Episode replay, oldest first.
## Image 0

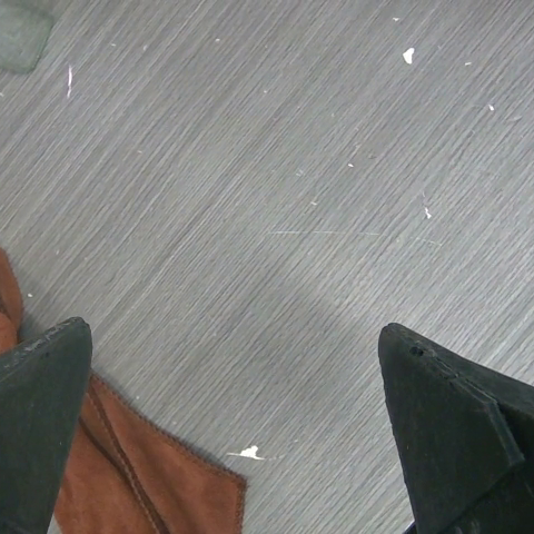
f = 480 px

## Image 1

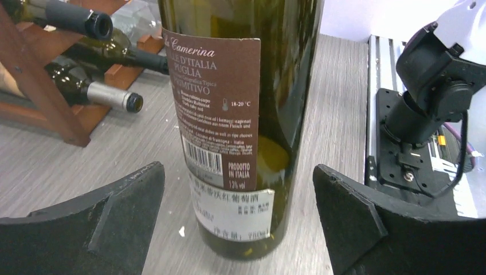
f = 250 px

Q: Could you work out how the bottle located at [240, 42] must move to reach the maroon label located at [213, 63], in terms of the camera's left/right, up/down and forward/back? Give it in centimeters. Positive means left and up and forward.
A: 1.1, -0.6, 0.5
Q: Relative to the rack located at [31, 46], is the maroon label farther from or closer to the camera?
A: closer
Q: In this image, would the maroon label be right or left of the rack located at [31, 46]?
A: right
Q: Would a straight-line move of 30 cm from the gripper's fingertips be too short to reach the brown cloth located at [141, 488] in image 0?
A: Nope
